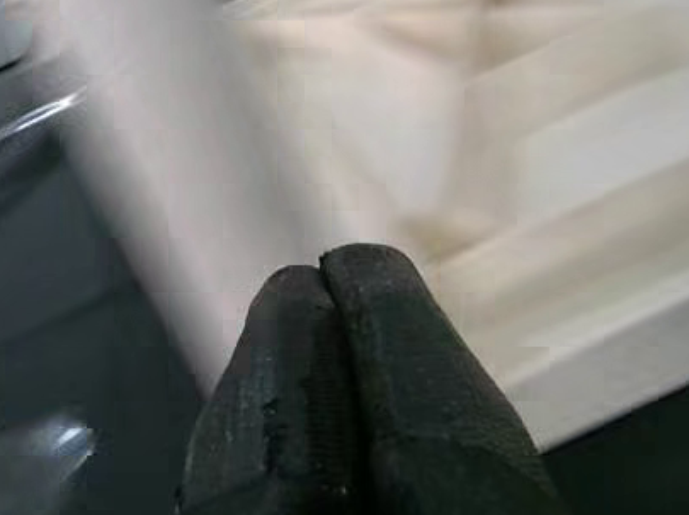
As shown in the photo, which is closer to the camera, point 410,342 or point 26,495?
point 410,342

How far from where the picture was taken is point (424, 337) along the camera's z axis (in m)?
0.072

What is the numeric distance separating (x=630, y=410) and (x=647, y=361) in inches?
0.56

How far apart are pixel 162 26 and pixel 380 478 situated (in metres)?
0.089

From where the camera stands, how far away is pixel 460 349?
0.239 feet

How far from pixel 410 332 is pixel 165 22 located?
0.252ft

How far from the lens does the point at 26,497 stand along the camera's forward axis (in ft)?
0.814

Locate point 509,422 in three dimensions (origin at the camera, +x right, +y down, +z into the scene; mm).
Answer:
(15, 15, 66)

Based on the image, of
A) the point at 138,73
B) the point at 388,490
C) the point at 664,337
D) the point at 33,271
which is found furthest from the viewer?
the point at 33,271

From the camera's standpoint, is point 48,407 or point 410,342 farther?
point 48,407

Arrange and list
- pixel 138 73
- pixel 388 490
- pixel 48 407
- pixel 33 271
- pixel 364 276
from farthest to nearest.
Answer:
1. pixel 33 271
2. pixel 48 407
3. pixel 138 73
4. pixel 364 276
5. pixel 388 490

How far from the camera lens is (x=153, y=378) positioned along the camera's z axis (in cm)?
27.8

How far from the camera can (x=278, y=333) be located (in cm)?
7.3

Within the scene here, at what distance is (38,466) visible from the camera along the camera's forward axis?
258 mm

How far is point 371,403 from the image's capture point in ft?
0.220

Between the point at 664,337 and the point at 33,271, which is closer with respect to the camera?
the point at 664,337

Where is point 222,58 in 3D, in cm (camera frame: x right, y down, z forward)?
(-2.2, -3.6, 12.3)

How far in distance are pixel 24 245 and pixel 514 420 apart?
393 mm

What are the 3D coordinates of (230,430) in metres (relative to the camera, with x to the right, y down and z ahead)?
(-0.010, 0.016, 0.065)

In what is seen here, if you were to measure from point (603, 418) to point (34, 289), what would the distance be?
0.931 feet

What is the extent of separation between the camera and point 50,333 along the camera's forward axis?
1.066 ft

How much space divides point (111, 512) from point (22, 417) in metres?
0.077

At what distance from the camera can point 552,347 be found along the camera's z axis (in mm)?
199
